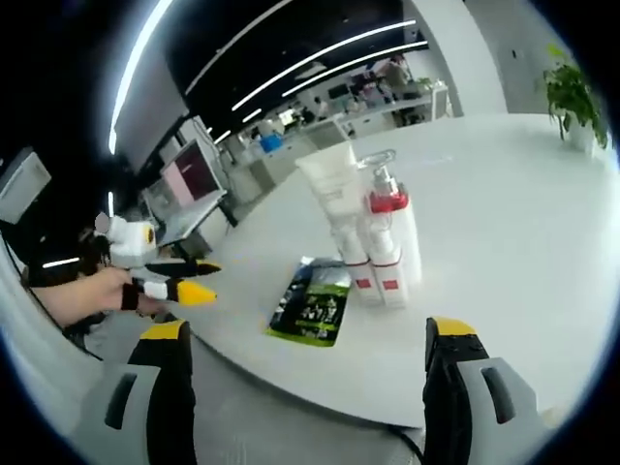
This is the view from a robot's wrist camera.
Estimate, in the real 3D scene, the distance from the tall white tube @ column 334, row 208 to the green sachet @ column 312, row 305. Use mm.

149 mm

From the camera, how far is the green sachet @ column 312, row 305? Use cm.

28 cm

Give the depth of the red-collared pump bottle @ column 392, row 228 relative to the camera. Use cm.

17 cm

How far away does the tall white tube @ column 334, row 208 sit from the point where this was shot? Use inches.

8 in

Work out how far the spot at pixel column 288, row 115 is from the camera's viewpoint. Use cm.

400 cm

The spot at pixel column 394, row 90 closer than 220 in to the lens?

Yes

